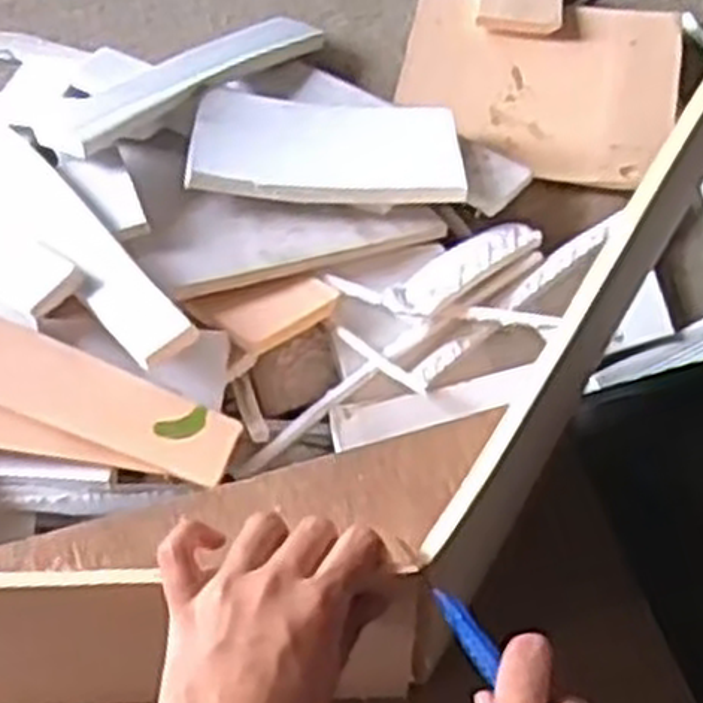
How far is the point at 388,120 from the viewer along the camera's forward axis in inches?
34.10

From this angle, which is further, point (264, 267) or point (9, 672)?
point (264, 267)

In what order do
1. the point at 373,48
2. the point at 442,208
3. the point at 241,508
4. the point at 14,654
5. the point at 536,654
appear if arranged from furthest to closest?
the point at 373,48, the point at 442,208, the point at 241,508, the point at 14,654, the point at 536,654

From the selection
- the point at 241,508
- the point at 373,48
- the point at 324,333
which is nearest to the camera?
the point at 241,508

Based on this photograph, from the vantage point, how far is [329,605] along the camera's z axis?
0.428m

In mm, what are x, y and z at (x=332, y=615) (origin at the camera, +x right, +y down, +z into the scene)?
(-8, 102, 429)

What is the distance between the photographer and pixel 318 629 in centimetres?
42.2

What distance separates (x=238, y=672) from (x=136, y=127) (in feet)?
1.710

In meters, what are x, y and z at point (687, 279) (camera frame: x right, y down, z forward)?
(0.250, -0.053, 0.843)

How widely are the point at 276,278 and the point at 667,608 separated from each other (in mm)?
335

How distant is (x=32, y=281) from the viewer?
2.375 feet

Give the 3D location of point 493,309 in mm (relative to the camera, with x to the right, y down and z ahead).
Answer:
(97, -29, 773)

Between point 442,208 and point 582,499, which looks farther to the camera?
point 442,208

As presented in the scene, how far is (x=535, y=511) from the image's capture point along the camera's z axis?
66.6 cm

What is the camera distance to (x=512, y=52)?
95.5cm

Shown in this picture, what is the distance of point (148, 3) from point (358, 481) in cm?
56.0

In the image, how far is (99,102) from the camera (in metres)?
0.835

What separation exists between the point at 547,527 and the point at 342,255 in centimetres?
24.8

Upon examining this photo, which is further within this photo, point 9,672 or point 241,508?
point 241,508

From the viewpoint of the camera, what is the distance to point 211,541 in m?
0.470

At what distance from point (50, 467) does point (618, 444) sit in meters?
0.362

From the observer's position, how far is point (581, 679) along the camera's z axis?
2.014 ft

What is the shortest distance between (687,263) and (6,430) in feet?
1.670
